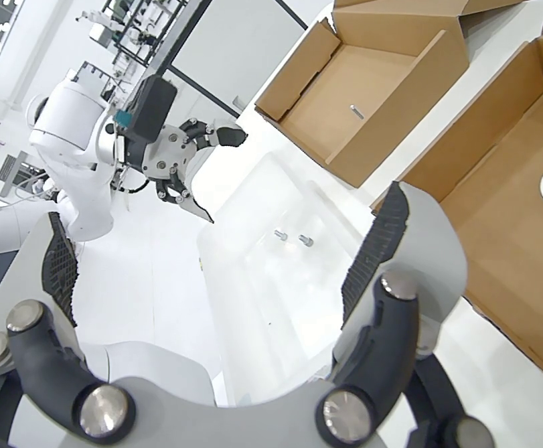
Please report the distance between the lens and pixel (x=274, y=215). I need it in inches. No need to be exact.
About 22 in

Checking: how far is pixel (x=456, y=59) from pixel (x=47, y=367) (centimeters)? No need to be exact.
About 50 cm

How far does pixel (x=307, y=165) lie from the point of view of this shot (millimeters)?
About 563 mm

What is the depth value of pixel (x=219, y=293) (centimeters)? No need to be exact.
About 45 cm

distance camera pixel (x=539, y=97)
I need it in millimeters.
About 329 mm

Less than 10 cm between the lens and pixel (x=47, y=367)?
Yes

